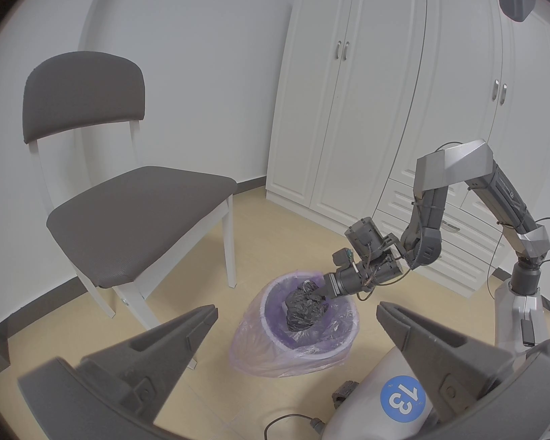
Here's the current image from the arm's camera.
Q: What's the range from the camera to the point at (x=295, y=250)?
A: 90.8 centimetres
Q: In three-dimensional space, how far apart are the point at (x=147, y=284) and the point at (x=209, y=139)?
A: 102.2 centimetres
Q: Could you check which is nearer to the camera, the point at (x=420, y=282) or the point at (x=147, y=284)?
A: the point at (x=147, y=284)
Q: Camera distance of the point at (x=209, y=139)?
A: 102.2 centimetres
